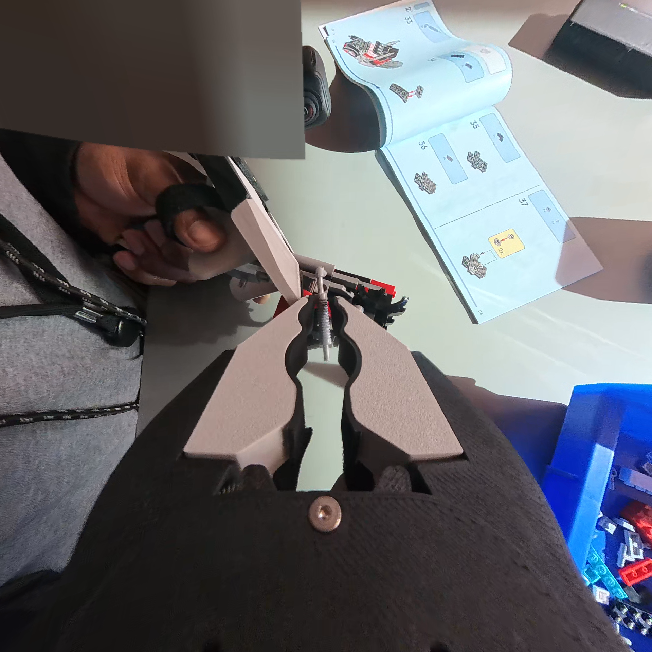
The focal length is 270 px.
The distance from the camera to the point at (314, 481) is 0.22 meters.
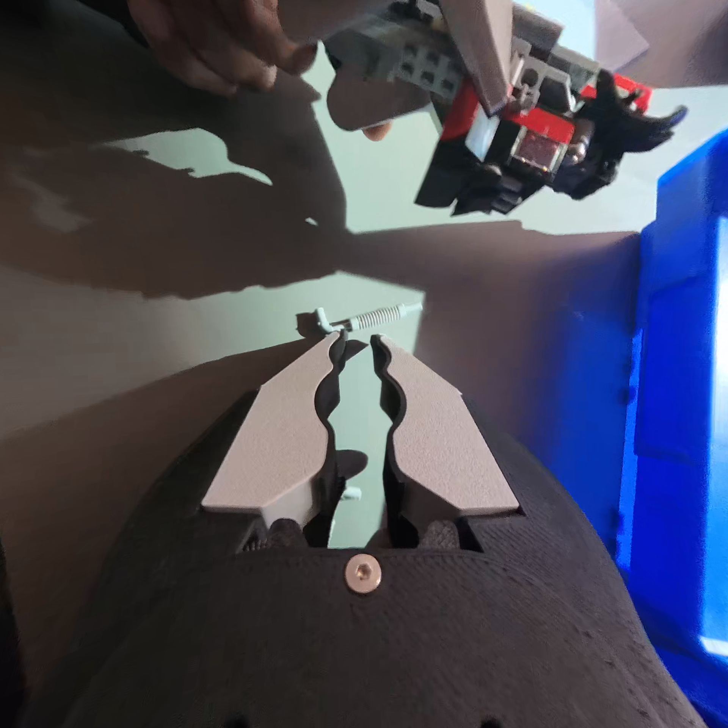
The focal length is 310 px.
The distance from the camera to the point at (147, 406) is 0.14 meters.
